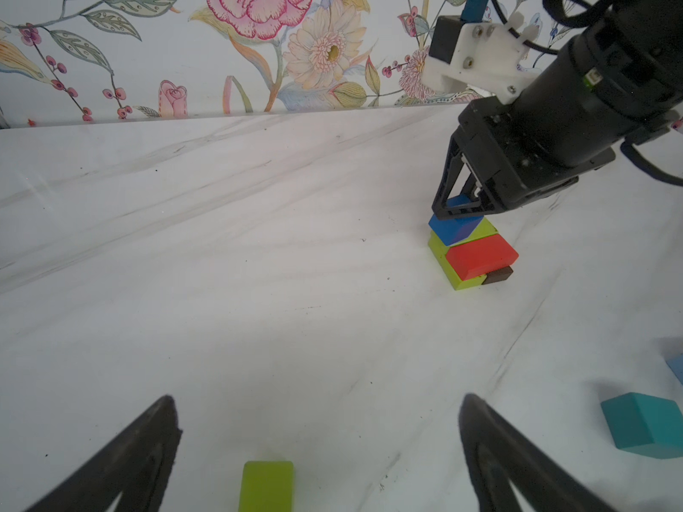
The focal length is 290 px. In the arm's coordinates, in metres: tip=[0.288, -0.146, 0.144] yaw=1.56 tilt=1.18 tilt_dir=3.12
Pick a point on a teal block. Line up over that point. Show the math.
Teal block: at (646, 420)
Going straight down, the gripper lands at: (309, 466)
Error right in the image ~ 0.229 m
Error up in the image ~ 0.019 m
Image right, in the arm's axes = (cos(yaw), sin(yaw)) = (cos(1.56), sin(1.56)) = (0.011, 1.000)
Image up, in the arm's axes = (-sin(yaw), cos(yaw)) = (-1.000, 0.011)
Move = error right * image right + error up * image up = 0.229 * (0.011, 1.000) + 0.019 * (-1.000, 0.011) = (-0.016, 0.229) m
Target = tip + move = (0.288, -0.146) + (-0.016, 0.229) = (0.272, 0.083) m
Length of the move = sqrt((-0.016)**2 + 0.229**2) = 0.230 m
Lined up already (within 0.02 m)? 0.230 >= 0.02, so no
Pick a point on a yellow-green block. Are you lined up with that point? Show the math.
Yellow-green block: at (268, 478)
Going straight down, the gripper lands at: (309, 466)
Error right in the image ~ -0.025 m
Error up in the image ~ -0.008 m
Image right, in the arm's axes = (cos(yaw), sin(yaw)) = (cos(1.56), sin(1.56)) = (0.011, 1.000)
Image up, in the arm's axes = (-sin(yaw), cos(yaw)) = (-1.000, 0.011)
Move = error right * image right + error up * image up = -0.025 * (0.011, 1.000) + (-0.008) * (-1.000, 0.011) = (0.008, -0.025) m
Target = tip + move = (0.288, -0.146) + (0.008, -0.025) = (0.296, -0.171) m
Length of the move = sqrt(0.008**2 + (-0.025)**2) = 0.026 m
Lined up (within 0.02 m)? 0.026 >= 0.02, so no
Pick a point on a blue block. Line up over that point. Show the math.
Blue block: at (453, 230)
Going straight down, the gripper lands at: (309, 466)
Error right in the image ~ 0.134 m
Error up in the image ~ 0.168 m
Image right, in the arm's axes = (cos(yaw), sin(yaw)) = (cos(1.56), sin(1.56)) = (0.011, 1.000)
Image up, in the arm's axes = (-sin(yaw), cos(yaw)) = (-1.000, 0.011)
Move = error right * image right + error up * image up = 0.134 * (0.011, 1.000) + 0.168 * (-1.000, 0.011) = (-0.167, 0.136) m
Target = tip + move = (0.288, -0.146) + (-0.167, 0.136) = (0.121, -0.010) m
Length of the move = sqrt((-0.167)**2 + 0.136**2) = 0.215 m
Lined up already (within 0.02 m)? 0.215 >= 0.02, so no
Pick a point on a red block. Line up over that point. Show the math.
Red block: at (481, 257)
Going straight down, the gripper lands at: (309, 466)
Error right in the image ~ 0.163 m
Error up in the image ~ 0.152 m
Image right, in the arm's axes = (cos(yaw), sin(yaw)) = (cos(1.56), sin(1.56)) = (0.011, 1.000)
Image up, in the arm's axes = (-sin(yaw), cos(yaw)) = (-1.000, 0.011)
Move = error right * image right + error up * image up = 0.163 * (0.011, 1.000) + 0.152 * (-1.000, 0.011) = (-0.150, 0.165) m
Target = tip + move = (0.288, -0.146) + (-0.150, 0.165) = (0.138, 0.019) m
Length of the move = sqrt((-0.150)**2 + 0.165**2) = 0.223 m
Lined up already (within 0.02 m)? 0.223 >= 0.02, so no
